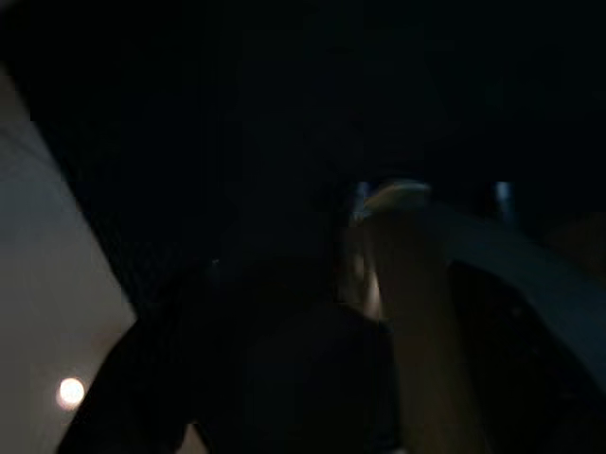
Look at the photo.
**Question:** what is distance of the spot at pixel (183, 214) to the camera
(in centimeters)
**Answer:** The spot at pixel (183, 214) has a depth from the camera of 58.6cm.

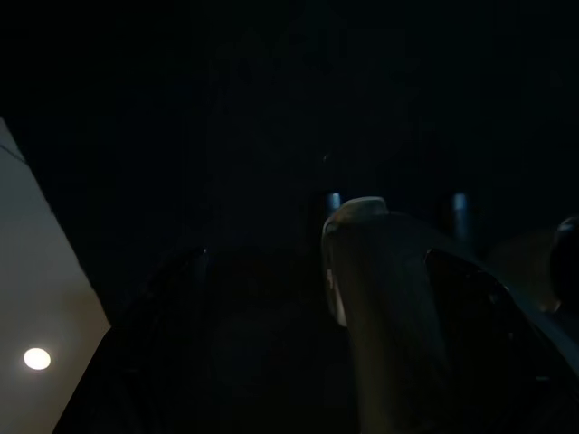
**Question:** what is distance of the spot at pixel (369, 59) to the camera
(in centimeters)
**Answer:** The spot at pixel (369, 59) has a depth from the camera of 59.6cm.

